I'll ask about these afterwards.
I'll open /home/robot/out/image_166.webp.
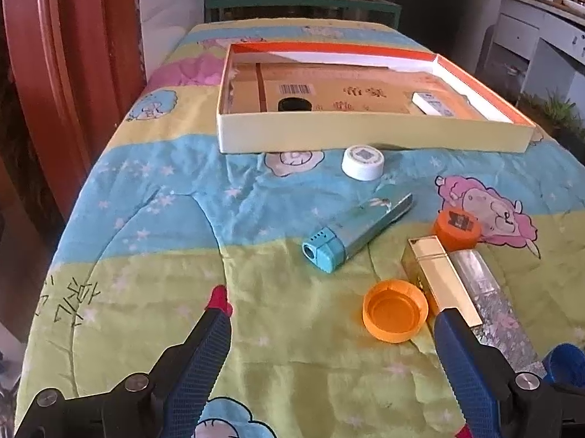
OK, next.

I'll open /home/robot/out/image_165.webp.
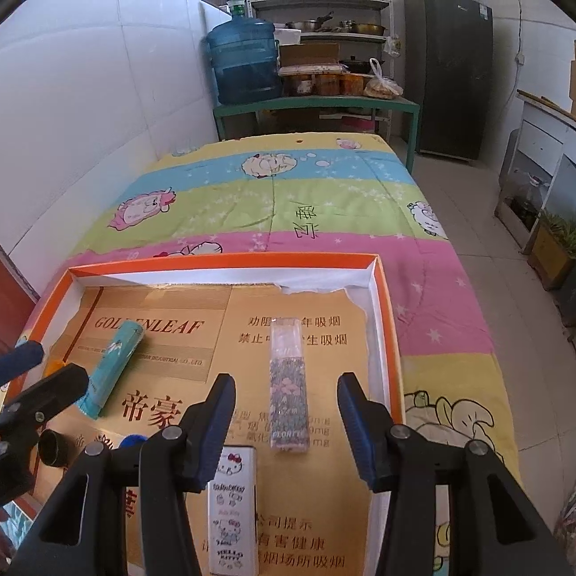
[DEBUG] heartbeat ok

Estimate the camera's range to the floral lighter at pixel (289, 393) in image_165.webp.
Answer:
roughly 5.5 inches
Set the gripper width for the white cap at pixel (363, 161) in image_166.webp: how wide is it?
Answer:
roughly 1.2 inches
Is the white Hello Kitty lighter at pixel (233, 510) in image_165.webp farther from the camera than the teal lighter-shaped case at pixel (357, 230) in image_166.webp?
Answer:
no
